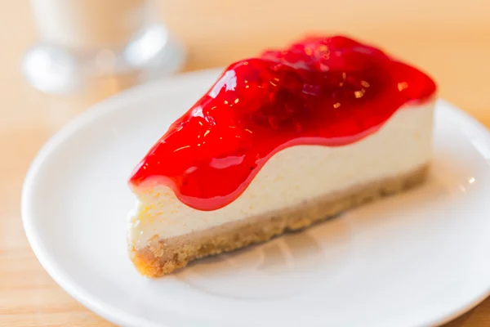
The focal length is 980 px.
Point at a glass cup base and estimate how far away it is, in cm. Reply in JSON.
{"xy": [102, 62], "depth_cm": 40.1}
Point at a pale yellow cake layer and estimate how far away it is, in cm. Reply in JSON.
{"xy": [292, 178], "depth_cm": 31.8}
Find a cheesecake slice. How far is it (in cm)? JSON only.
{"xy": [279, 151], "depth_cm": 30.9}
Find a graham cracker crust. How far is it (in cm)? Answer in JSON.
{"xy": [262, 226], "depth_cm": 31.8}
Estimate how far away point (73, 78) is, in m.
0.40
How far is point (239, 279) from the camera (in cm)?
29.8
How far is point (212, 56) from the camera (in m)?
0.42
